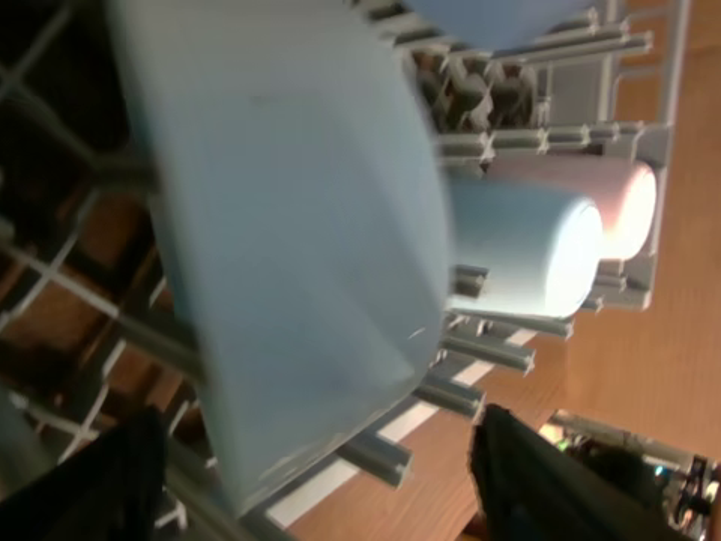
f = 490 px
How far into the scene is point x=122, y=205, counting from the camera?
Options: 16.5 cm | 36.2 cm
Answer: 16.5 cm
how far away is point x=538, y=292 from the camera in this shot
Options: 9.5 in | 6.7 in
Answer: 9.5 in
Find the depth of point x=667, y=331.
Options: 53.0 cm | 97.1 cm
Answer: 53.0 cm
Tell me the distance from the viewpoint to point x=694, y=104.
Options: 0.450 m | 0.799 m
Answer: 0.450 m
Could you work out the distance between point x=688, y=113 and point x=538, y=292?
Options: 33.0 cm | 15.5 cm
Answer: 33.0 cm
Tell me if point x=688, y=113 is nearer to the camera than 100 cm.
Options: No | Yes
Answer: Yes
